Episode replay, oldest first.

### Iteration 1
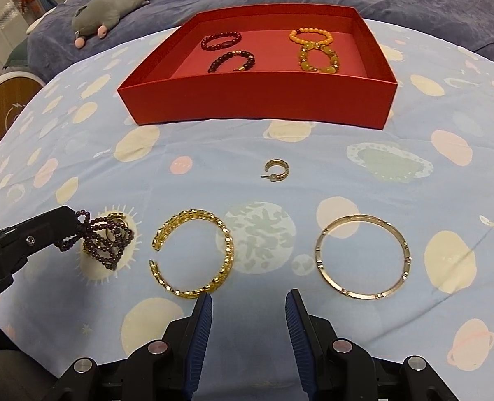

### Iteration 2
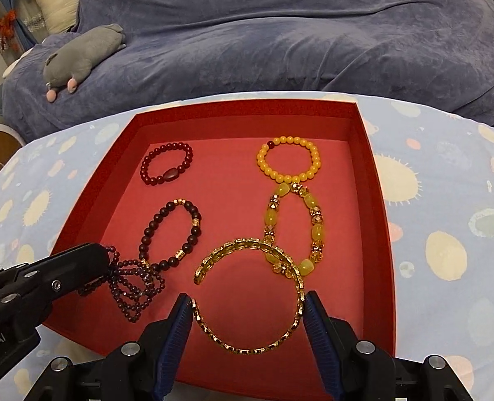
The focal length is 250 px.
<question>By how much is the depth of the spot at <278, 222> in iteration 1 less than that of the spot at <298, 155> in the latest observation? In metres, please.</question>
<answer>0.085 m.</answer>
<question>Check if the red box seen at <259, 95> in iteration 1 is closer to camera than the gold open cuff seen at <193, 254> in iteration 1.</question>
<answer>No.</answer>
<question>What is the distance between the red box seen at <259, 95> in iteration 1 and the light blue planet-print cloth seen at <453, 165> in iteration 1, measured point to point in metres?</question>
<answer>0.173 m.</answer>
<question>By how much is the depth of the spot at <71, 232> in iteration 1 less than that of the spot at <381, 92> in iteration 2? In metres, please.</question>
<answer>0.515 m.</answer>
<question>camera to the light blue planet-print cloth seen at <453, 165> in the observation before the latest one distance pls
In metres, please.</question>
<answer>0.164 m.</answer>
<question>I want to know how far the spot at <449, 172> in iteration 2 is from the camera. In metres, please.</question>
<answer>0.214 m.</answer>
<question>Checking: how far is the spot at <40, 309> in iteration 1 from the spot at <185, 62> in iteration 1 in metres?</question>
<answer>0.334 m.</answer>
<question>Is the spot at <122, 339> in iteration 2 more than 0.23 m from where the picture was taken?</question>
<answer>No.</answer>
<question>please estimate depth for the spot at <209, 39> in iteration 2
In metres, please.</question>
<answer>0.720 m.</answer>
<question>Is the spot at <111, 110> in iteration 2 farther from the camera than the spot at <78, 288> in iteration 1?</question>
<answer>Yes.</answer>
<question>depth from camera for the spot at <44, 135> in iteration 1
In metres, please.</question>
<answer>0.311 m.</answer>
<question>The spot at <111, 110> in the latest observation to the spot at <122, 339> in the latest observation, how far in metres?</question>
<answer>0.852 m.</answer>
